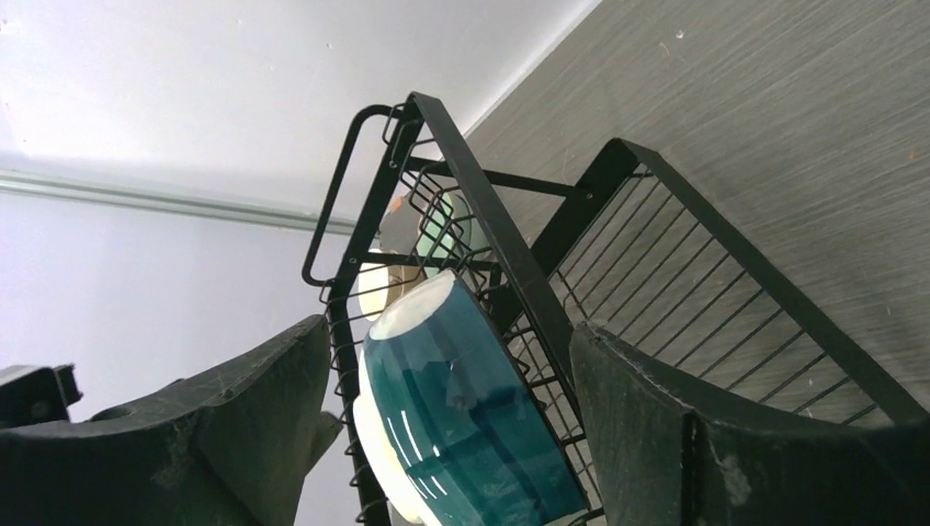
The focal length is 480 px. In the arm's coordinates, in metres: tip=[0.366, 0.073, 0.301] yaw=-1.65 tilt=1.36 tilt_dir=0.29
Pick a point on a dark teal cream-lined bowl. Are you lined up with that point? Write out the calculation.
Dark teal cream-lined bowl: at (469, 435)
Where the gripper would land, going straight down: (498, 330)
Error right in the image ≈ -0.005 m
Error up in the image ≈ -0.033 m
Image right, in the arm's axes = (cos(yaw), sin(yaw)) = (cos(-1.65), sin(-1.65)) = (-0.079, -0.997)
Image up, in the arm's axes = (-sin(yaw), cos(yaw)) = (0.997, -0.079)
Move = error right × image right + error up × image up = -0.005 × (-0.079, -0.997) + (-0.033) × (0.997, -0.079) = (-0.033, 0.008) m
Target = tip + move = (0.366, 0.073) + (-0.033, 0.008) = (0.333, 0.081) m
Length of the move = √((-0.033)² + 0.008²) = 0.034 m
Lined up (within 0.02 m)? 0.034 ≥ 0.02, so no
